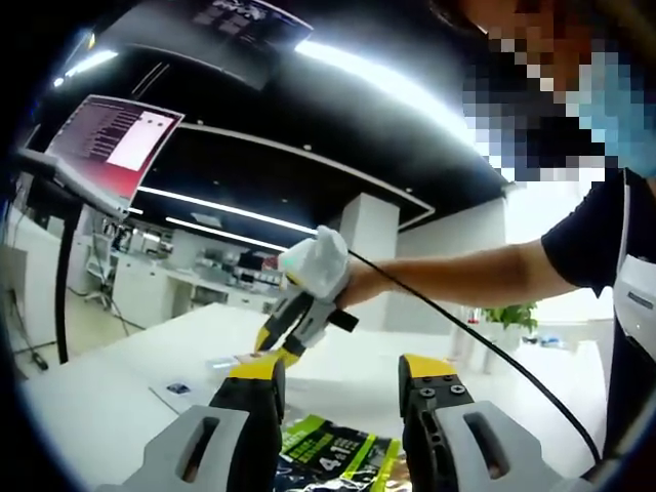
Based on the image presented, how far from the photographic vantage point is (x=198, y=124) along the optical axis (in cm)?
200.7

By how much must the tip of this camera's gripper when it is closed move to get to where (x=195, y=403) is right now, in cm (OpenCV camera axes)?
(-13.2, 8.5, 1.3)

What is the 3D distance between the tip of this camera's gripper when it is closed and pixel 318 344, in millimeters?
494

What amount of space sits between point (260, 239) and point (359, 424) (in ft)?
17.24

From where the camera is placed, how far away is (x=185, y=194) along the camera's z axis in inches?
155.00

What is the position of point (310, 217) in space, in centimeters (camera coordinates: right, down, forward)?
(-60.1, -87.2, 450.1)

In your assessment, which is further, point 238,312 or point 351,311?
point 351,311

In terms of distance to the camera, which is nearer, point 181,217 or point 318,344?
point 318,344

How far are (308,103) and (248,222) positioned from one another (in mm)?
3671

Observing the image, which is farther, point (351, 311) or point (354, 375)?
point (351, 311)

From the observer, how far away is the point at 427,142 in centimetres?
209.8

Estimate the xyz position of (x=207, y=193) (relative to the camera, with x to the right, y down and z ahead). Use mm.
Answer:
(-2807, -1415, 3896)

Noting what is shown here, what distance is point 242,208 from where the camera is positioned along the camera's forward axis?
4464mm

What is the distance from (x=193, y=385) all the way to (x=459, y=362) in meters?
0.51

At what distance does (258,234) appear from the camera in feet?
16.48

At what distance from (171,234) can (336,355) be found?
5.90 metres

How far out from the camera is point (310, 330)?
0.27 m

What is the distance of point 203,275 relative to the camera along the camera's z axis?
4513 mm

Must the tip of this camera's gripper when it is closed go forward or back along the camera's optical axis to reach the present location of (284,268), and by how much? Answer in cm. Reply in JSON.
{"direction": "forward", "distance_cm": 12.7}

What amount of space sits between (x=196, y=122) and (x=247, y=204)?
2362 millimetres

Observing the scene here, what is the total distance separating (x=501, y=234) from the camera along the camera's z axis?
7.398 ft

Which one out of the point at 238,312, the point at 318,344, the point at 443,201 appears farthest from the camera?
the point at 443,201

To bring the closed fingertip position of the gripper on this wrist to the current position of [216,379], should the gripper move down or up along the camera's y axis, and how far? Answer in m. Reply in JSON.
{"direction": "down", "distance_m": 0.097}

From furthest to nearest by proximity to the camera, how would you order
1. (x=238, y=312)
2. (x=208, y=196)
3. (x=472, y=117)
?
(x=208, y=196), (x=472, y=117), (x=238, y=312)

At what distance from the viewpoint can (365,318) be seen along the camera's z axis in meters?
2.93

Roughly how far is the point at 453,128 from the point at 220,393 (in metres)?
2.25

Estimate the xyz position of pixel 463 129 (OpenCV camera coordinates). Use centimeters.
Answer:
(117.5, -121.7, 152.3)
